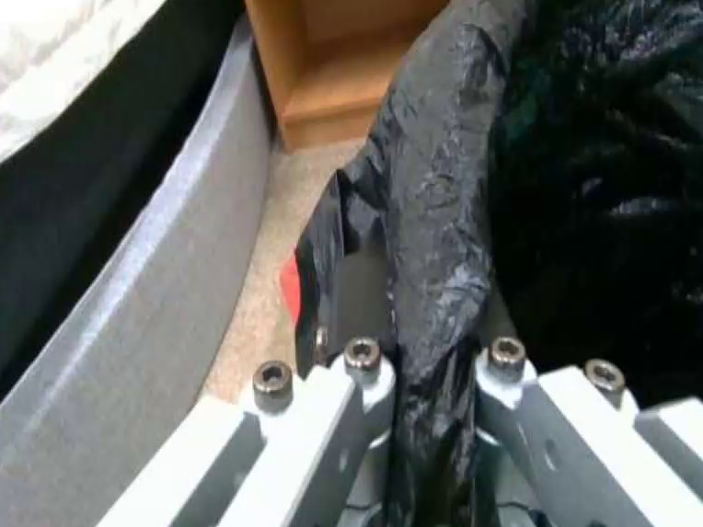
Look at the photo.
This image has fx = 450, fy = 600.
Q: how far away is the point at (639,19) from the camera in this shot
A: About 6.3 in.
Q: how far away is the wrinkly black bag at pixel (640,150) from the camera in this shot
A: About 7.0 in.
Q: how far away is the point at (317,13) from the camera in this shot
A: About 43.1 in.
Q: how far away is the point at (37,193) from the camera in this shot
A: About 17.3 in.
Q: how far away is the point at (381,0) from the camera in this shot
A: About 41.8 in.
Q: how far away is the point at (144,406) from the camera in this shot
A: About 20.5 in.
